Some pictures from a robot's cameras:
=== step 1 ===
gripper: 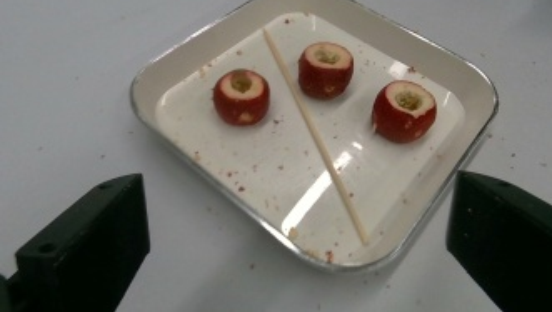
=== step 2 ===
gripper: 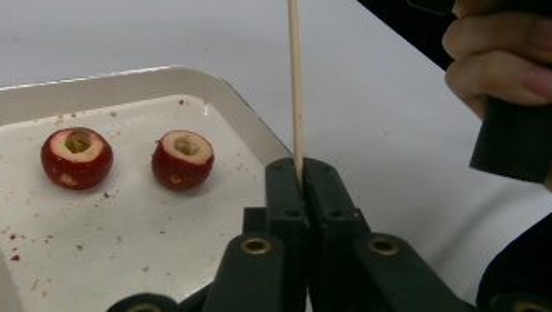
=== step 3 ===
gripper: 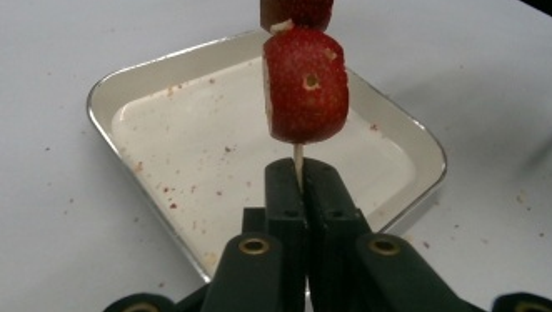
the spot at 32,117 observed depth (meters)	0.185
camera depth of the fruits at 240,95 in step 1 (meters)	0.177
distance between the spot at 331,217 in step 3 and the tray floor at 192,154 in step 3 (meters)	0.126
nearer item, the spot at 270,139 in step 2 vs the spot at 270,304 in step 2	spot at 270,304 in step 2
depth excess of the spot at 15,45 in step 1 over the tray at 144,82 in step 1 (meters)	0.031
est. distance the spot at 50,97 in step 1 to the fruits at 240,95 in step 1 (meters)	0.109
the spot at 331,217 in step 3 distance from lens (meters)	0.073
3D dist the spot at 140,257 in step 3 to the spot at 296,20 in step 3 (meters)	0.114
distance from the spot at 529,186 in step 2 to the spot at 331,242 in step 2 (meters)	0.334
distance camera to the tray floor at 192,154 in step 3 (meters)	0.186
